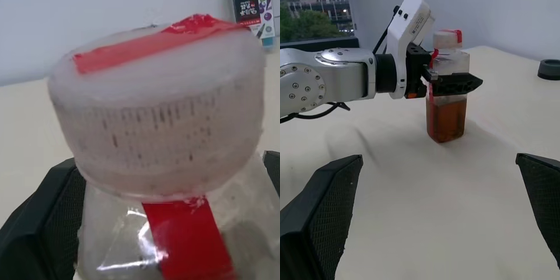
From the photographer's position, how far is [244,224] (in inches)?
2.50

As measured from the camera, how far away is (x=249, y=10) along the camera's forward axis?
0.409m

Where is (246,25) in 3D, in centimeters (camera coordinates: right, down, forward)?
(18.8, -20.3, 41.3)

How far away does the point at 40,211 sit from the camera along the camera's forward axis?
64 millimetres

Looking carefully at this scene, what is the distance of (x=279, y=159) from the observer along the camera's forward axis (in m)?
0.082

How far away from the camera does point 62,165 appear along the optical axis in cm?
8.0

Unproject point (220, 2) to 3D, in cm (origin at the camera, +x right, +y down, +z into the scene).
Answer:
(16.0, -27.4, 46.8)

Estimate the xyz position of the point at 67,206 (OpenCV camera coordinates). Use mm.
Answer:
(-20, 19, 71)

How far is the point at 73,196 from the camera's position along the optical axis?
7.4 cm

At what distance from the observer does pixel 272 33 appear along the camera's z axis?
0.413 metres

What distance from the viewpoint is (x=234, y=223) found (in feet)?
0.209

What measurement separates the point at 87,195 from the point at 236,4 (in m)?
0.460

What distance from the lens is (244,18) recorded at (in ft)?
1.350
